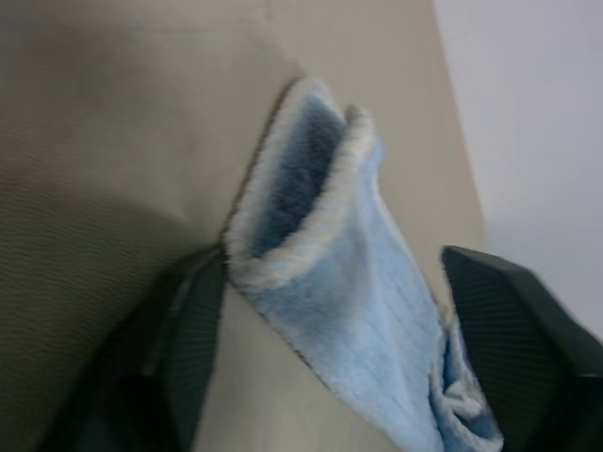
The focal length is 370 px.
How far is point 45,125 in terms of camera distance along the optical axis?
6.7 cm

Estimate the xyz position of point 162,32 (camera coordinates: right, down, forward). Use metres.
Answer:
(-0.034, -0.047, 0.089)

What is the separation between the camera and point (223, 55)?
106 mm

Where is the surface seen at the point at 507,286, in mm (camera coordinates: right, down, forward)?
(41, 12, 74)

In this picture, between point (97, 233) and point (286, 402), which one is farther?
point (286, 402)

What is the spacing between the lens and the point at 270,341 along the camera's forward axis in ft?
0.349

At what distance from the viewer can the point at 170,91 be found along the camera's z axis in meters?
0.089

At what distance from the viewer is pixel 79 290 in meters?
0.069

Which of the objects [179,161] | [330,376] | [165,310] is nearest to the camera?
[165,310]

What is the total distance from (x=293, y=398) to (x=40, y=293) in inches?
3.05

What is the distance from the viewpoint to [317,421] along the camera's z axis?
0.406 feet

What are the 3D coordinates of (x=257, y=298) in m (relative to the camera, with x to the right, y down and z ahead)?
(-0.012, 0.019, 0.100)

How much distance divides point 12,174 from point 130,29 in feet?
0.136

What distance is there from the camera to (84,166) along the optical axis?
72mm

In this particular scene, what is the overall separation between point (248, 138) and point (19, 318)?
0.072 meters

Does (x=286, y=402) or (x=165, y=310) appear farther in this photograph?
(x=286, y=402)

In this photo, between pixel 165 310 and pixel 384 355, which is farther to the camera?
pixel 384 355

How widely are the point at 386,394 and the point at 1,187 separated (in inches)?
5.69

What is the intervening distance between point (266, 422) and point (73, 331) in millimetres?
58

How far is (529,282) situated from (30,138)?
98 millimetres

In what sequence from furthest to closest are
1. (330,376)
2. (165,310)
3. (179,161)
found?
(330,376)
(179,161)
(165,310)

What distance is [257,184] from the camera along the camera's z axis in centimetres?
10.7

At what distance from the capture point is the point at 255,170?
0.358 feet
